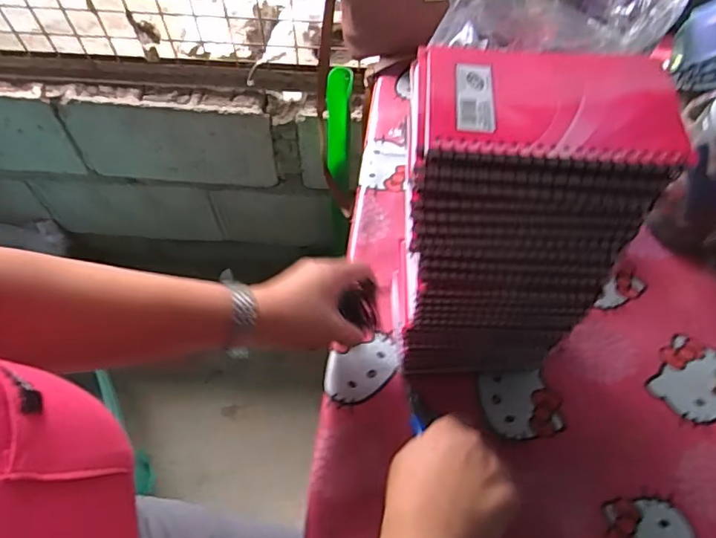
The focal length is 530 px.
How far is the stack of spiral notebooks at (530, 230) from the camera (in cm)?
39.9
